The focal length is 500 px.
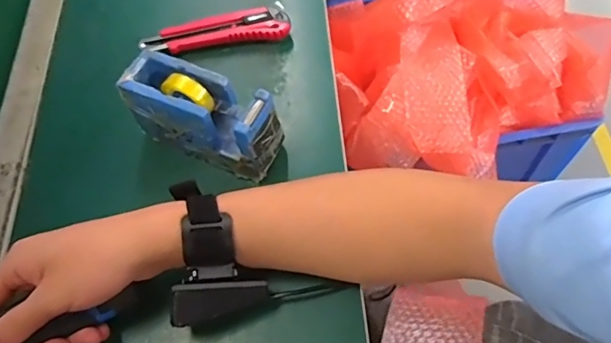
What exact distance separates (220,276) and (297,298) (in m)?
0.07

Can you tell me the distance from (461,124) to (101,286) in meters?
0.58

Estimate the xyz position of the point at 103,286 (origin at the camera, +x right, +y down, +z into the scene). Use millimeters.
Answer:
(-139, 80, 347)

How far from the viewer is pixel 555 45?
0.87 metres

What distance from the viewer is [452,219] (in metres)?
0.36

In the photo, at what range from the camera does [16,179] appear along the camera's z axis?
47.2cm

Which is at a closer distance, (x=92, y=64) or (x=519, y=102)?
(x=92, y=64)

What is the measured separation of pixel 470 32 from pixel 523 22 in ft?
0.47

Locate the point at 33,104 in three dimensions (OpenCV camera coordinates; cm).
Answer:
(-27.6, -6.9, 51.1)

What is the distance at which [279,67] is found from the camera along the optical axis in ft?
1.69

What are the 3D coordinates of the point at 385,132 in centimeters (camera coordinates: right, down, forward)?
(12.4, -6.1, 78.0)

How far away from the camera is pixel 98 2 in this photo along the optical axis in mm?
576

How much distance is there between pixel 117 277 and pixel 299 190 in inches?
5.56

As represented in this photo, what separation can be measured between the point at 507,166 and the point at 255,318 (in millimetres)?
733

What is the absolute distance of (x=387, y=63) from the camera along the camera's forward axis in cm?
93.6

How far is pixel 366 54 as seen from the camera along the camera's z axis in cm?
91.9

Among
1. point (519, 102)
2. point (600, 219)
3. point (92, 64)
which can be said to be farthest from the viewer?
point (519, 102)

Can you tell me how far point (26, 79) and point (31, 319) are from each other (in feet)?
0.95

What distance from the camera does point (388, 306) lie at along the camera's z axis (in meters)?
0.56

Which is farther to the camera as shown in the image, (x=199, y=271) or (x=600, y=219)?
(x=199, y=271)

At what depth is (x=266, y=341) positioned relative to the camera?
1.275 feet

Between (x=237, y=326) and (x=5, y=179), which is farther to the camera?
(x=5, y=179)

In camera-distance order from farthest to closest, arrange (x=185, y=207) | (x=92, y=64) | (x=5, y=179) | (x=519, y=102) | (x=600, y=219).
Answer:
(x=519, y=102), (x=92, y=64), (x=5, y=179), (x=185, y=207), (x=600, y=219)
